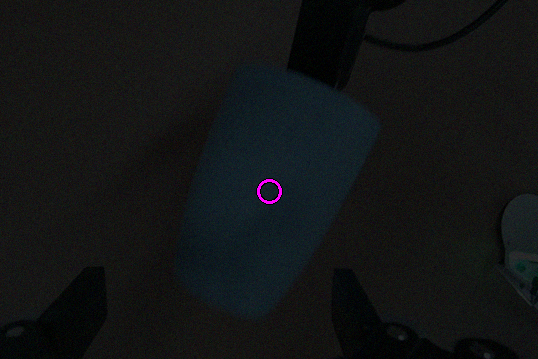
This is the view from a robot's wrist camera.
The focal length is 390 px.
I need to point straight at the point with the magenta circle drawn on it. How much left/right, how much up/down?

right: 2.8 centimetres, up: 2.5 centimetres

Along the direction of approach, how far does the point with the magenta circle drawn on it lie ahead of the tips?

approximately 8.8 centimetres

